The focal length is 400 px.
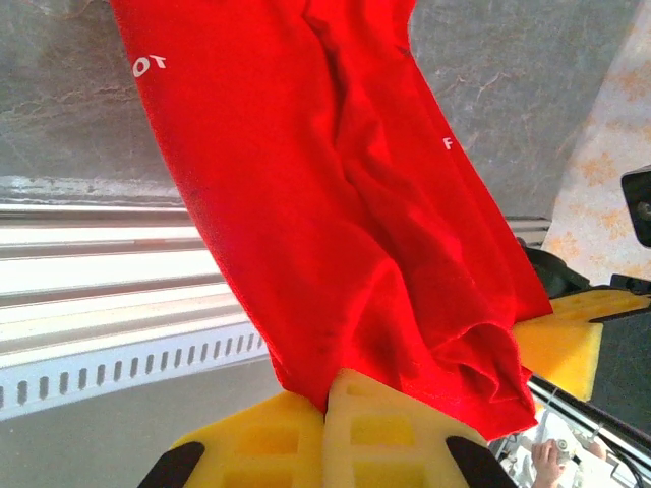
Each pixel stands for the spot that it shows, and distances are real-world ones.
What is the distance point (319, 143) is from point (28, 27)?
143 millimetres

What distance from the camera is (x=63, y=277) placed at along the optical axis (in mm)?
234

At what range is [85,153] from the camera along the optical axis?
0.22 meters

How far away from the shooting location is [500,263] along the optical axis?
0.627 ft

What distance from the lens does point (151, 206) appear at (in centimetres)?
25.0

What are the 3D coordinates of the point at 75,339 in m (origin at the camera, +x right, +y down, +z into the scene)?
(-0.156, 0.060, 0.253)

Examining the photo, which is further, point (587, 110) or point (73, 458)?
point (587, 110)

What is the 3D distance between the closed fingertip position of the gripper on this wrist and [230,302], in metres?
0.24

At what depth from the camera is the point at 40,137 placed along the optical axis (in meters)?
0.20

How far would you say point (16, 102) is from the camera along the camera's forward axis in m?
0.19

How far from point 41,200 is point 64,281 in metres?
0.05

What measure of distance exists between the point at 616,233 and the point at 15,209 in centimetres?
77.3

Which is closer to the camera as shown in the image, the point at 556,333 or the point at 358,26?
the point at 556,333

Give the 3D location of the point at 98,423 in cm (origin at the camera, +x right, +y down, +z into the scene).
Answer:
(-16.4, 13.2, 29.2)

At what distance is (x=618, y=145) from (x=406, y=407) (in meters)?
0.75

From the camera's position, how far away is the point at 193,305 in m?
0.30

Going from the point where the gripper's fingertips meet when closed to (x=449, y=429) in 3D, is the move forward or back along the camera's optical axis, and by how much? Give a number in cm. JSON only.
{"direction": "back", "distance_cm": 2.8}

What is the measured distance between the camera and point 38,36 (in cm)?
18.4

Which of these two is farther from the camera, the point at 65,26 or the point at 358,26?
the point at 358,26

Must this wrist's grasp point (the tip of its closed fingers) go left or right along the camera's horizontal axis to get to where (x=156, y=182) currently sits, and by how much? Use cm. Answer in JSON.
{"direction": "left", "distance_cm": 10.3}

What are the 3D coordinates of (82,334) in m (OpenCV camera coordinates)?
(-0.153, 0.058, 0.255)

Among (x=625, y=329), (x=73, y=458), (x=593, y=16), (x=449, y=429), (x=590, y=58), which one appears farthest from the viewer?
(x=590, y=58)

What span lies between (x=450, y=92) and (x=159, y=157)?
0.938ft

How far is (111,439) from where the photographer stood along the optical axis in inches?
12.05

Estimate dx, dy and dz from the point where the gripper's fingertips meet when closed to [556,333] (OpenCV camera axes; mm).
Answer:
(103, 4, 81)

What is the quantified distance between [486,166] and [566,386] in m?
0.37

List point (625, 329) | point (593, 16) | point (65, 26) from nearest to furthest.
point (625, 329), point (65, 26), point (593, 16)
